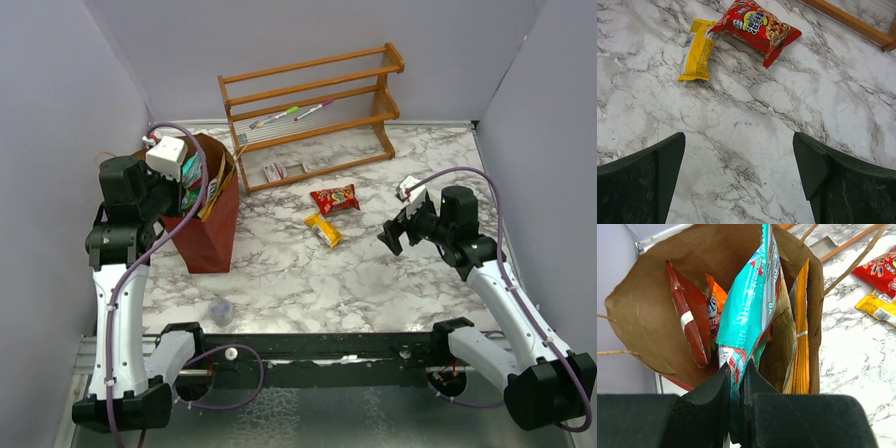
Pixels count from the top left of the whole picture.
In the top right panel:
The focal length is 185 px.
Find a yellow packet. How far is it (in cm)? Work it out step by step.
Position in the image: (697, 49)
Edge pixels: (683, 49), (710, 54)
Size in the image = sqrt((710 - 683)^2 + (54 - 49)^2) = 27 px
Actual size: about 4.6 cm
Distance = focal length * actual size / size in the image = 185 * 4.6 / 27 = 31.5 cm
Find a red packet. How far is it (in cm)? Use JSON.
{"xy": [756, 25], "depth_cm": 27.1}
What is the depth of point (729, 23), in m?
0.27
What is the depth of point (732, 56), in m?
0.33
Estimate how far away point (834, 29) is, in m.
0.36
